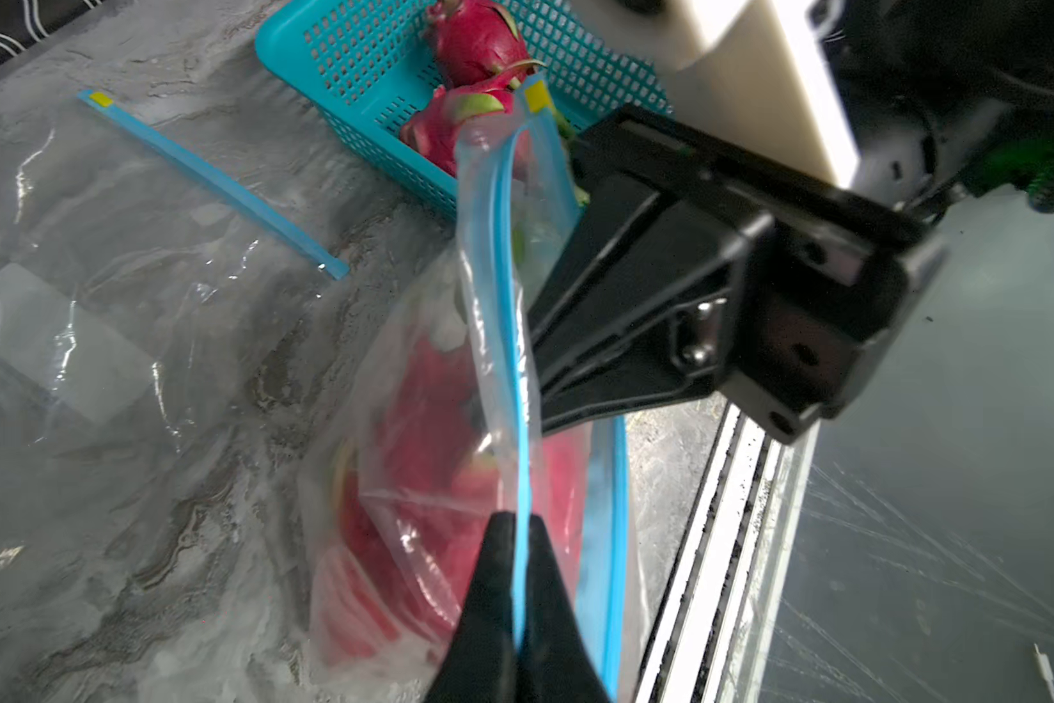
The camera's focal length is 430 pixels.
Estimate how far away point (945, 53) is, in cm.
11.5
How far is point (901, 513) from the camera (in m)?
0.401
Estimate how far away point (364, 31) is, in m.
0.396
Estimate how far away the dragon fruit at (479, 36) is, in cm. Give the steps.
Actual size ~ 8.3 cm
Opposite edges: (436, 64), (512, 16)
Size in pixels = sqrt((512 - 436)**2 + (64 - 16)**2) = 90 px
Depth = focal length * actual size / size in pixels = 430 * 8.3 / 90 = 39.7 cm
